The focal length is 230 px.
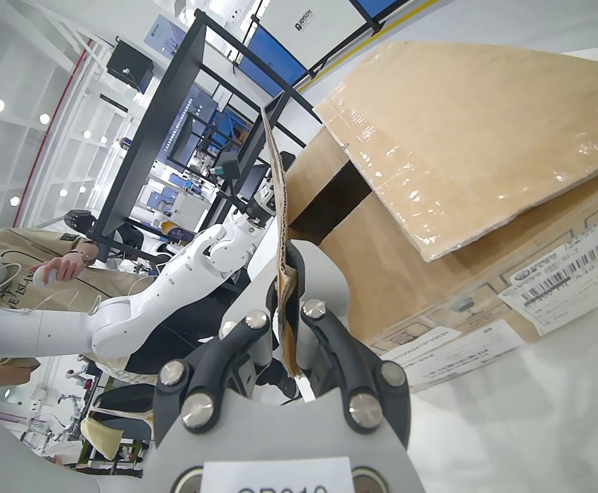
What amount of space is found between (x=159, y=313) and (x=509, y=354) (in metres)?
0.570

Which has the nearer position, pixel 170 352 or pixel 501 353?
pixel 501 353

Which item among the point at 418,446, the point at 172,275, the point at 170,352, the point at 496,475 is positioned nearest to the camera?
the point at 496,475

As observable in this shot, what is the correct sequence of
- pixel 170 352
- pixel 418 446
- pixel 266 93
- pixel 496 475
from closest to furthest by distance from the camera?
pixel 496 475, pixel 418 446, pixel 170 352, pixel 266 93

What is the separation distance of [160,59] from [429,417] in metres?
4.807

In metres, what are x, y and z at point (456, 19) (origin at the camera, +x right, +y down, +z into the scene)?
(1.119, -1.557, 1.307)

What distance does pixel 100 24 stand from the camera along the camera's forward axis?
289.9 centimetres

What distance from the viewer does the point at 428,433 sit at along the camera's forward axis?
0.221 metres

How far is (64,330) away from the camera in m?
0.442

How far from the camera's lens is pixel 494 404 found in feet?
0.617

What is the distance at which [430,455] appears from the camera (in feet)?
0.694

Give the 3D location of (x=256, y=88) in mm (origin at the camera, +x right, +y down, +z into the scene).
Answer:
(-538, -2626, 3535)

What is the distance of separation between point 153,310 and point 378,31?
3218 mm

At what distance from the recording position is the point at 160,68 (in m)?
3.443

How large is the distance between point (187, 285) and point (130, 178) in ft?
1.782

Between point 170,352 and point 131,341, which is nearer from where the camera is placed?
point 131,341

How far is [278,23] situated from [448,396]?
390.2cm

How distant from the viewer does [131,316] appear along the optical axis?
0.486m

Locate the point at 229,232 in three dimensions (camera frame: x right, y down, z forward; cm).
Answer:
(-12.4, -3.4, 46.9)

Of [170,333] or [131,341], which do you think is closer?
[131,341]

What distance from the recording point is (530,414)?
0.167 metres

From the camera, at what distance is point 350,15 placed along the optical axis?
2168 mm

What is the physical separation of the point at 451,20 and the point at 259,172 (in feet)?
5.779
